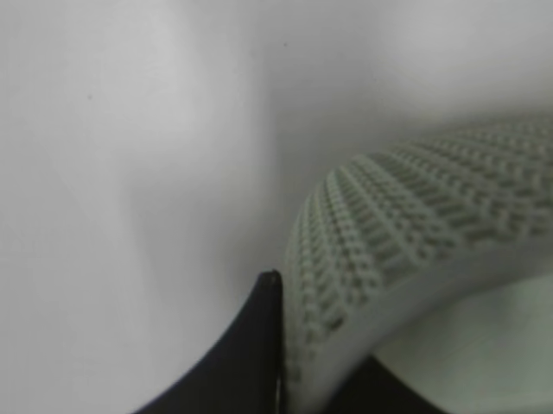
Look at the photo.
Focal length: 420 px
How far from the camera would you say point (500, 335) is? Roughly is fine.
About 6 inches.

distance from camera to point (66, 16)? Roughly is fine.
About 6 inches.

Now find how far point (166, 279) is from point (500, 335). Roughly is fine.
About 6 inches.

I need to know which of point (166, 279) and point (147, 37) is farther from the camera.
Point (166, 279).

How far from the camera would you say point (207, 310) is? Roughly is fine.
About 8 inches.

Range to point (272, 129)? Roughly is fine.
About 7 inches.

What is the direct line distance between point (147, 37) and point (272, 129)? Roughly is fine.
About 2 inches.

